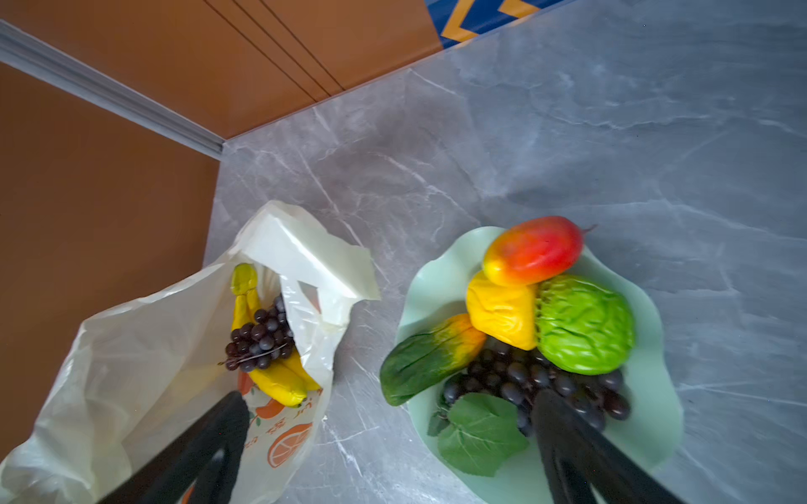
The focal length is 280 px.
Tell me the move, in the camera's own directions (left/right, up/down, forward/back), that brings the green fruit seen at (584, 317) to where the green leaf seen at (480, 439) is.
Left by 65 mm; down by 104 mm; forward by 33 mm.

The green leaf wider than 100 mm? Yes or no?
No.

